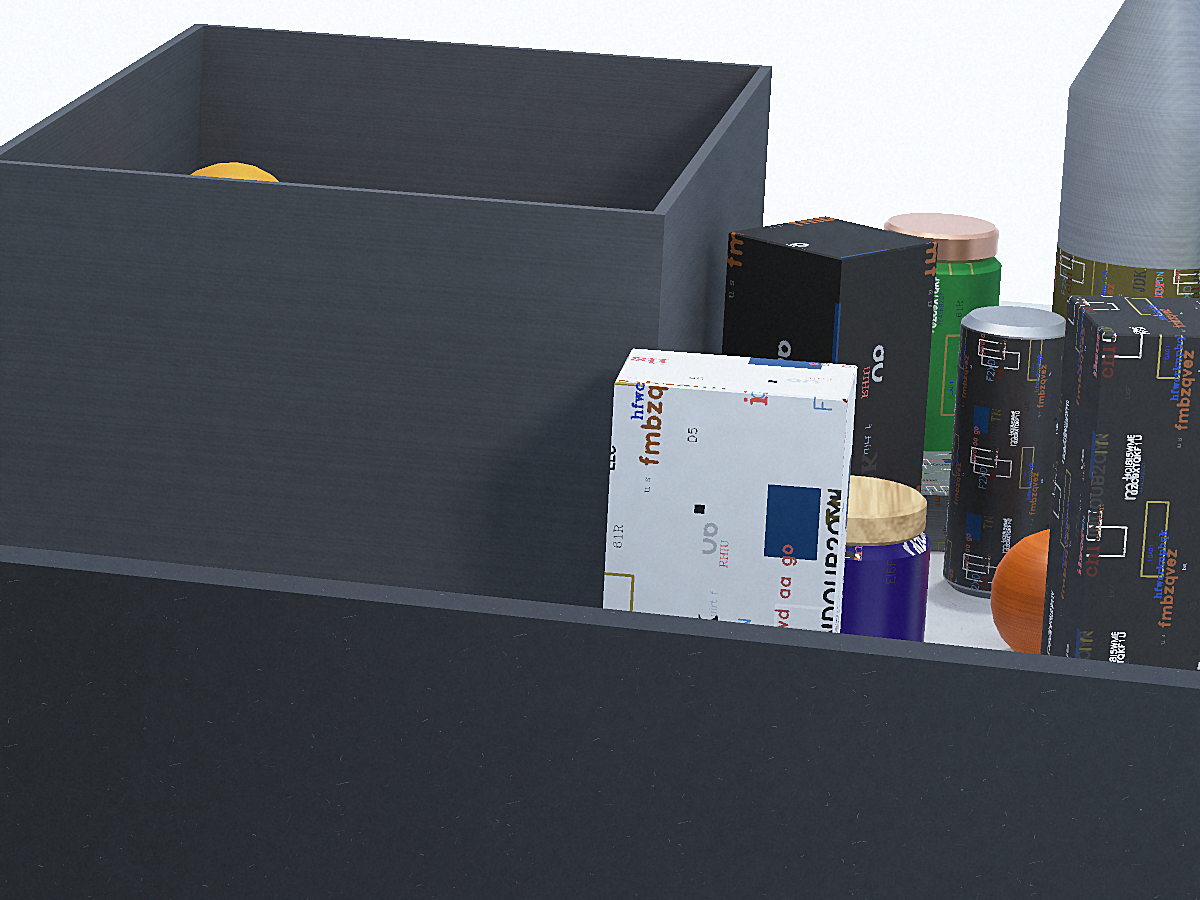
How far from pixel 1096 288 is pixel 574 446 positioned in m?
0.357

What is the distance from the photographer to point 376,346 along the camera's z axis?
194.7cm

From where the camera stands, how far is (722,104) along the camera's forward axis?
2301 millimetres

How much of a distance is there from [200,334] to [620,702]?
0.492m

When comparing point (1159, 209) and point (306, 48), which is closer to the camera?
point (1159, 209)

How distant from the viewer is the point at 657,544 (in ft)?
6.121

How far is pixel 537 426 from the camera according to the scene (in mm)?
1945

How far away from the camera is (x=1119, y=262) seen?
2179 mm

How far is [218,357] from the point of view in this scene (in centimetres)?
195.9

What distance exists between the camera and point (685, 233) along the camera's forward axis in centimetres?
199.2

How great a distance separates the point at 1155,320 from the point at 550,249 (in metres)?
0.257

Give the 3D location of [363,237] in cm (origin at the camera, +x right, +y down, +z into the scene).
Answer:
(-10.1, -9.1, 193.7)

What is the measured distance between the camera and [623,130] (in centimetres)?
231.2

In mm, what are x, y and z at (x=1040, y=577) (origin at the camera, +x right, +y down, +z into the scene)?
(198, 57, 2032)

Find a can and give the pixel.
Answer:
(1001, 439)

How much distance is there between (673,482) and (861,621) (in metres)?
0.140

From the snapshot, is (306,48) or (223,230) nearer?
(223,230)

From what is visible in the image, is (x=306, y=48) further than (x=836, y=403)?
Yes
